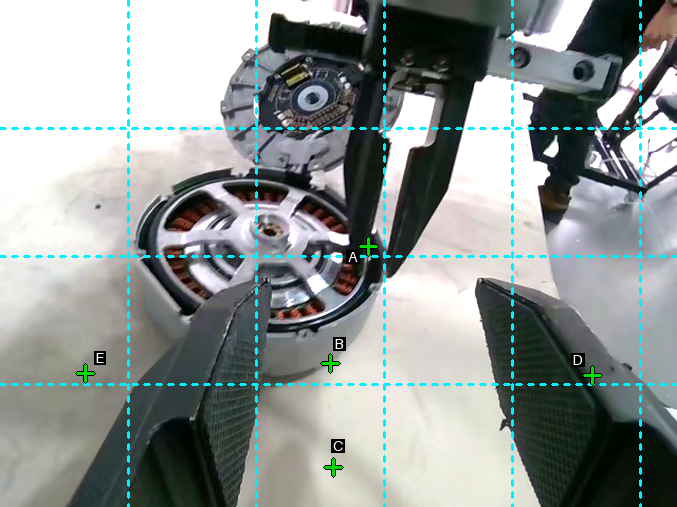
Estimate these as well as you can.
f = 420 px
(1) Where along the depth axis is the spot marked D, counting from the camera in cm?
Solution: 6.2 centimeters
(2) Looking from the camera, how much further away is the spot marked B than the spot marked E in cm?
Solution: 2.3 centimeters
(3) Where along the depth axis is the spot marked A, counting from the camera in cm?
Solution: 16.6 centimeters
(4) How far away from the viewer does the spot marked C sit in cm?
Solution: 12.4 centimeters
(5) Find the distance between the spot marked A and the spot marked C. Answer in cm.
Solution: 8.0 centimeters
